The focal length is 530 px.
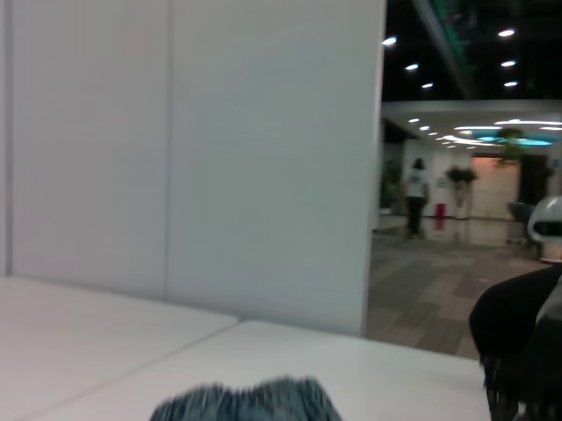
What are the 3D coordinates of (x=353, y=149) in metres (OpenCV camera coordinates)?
(0.128, -0.104, 0.874)

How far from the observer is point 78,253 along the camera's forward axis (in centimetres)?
110.2

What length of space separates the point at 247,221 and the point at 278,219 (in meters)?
0.061

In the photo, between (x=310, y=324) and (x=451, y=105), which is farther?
(x=451, y=105)

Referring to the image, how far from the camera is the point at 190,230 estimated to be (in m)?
1.002

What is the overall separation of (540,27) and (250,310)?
5.921 m

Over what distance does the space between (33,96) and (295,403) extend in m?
0.940

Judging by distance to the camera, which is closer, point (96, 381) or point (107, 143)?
point (96, 381)

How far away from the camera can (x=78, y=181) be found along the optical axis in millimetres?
1090

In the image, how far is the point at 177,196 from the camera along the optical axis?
100.7cm

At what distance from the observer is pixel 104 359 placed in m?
0.703

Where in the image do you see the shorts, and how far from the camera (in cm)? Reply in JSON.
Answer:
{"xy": [250, 404], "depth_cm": 42.2}

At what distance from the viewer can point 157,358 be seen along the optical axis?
71.5 centimetres

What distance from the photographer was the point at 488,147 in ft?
17.672

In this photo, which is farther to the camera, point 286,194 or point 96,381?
point 286,194

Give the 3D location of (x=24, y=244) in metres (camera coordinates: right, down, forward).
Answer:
(-0.534, 0.067, 1.148)

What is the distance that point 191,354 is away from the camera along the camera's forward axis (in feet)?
2.411

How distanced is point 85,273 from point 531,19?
19.611 ft
